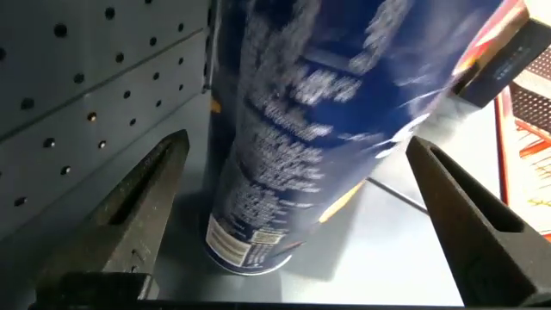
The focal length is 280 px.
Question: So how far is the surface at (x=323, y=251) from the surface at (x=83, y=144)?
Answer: about 153 mm

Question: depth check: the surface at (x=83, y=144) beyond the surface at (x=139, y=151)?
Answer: no

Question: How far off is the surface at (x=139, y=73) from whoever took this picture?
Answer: about 175 mm

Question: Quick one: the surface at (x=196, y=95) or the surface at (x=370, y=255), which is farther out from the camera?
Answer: the surface at (x=196, y=95)

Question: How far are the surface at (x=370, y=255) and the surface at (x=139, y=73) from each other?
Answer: about 184 mm

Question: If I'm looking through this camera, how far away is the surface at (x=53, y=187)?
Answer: about 153 mm

